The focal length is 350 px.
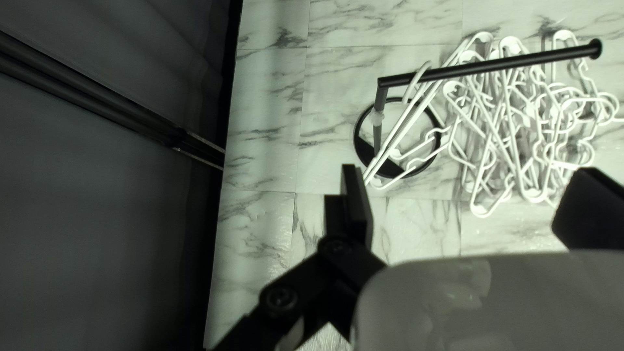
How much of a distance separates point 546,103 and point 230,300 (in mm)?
683

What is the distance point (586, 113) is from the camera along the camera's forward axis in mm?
620

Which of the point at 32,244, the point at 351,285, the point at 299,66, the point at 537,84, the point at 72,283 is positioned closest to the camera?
the point at 351,285

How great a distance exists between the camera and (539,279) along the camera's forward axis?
0.253ft

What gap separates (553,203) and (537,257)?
25.04 inches

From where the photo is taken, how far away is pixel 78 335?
0.523 meters

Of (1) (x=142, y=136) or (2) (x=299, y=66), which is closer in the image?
(1) (x=142, y=136)

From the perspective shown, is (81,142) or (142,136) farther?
(142,136)

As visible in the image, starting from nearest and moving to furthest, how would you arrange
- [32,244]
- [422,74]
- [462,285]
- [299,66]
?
[462,285]
[422,74]
[32,244]
[299,66]

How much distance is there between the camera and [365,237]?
0.377 ft

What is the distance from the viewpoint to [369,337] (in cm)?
7.2

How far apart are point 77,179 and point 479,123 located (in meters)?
0.675

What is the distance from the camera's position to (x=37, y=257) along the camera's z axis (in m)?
0.468

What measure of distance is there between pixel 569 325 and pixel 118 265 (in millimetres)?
663

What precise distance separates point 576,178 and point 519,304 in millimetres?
96

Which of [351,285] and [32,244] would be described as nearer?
[351,285]

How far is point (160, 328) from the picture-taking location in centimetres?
70.3

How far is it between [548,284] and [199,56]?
88.4cm

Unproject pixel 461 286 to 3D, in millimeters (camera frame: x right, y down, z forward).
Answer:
(32, 22, 76)

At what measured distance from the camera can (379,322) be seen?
0.236 feet

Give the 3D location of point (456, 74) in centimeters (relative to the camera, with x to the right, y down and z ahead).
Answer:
(13.0, -9.9, 32.1)

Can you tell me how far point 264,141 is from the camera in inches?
28.81

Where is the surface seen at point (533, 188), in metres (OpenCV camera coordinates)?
(0.376, 0.005, 0.606)
